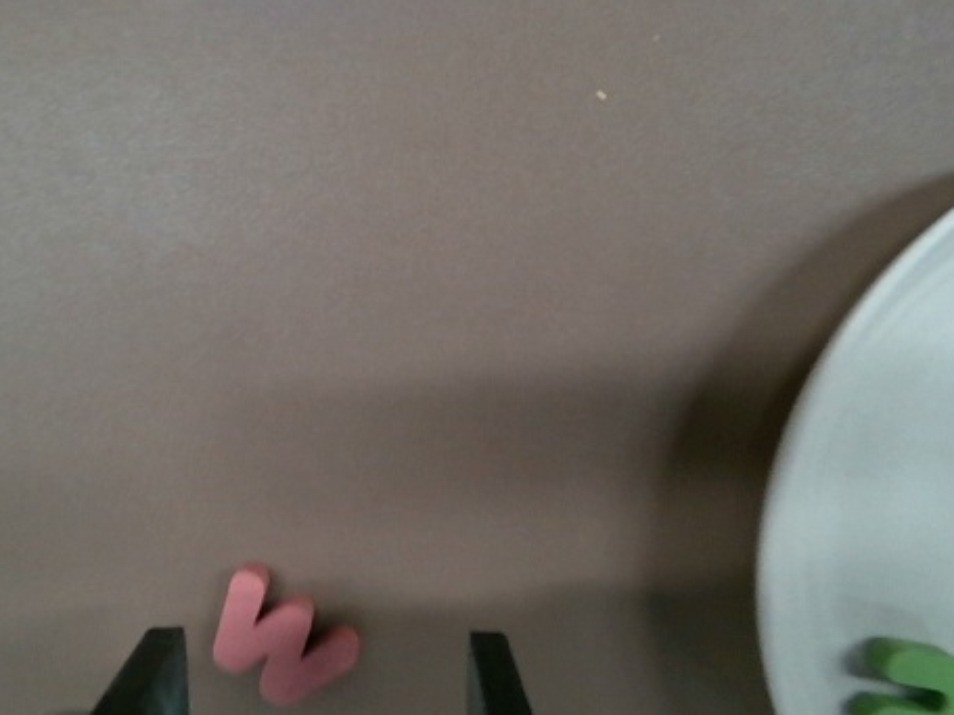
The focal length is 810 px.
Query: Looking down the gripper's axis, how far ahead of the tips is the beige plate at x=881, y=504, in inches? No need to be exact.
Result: 1 in.
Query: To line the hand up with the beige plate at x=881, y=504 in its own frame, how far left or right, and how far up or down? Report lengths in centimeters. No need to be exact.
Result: 13 cm right, 3 cm up.
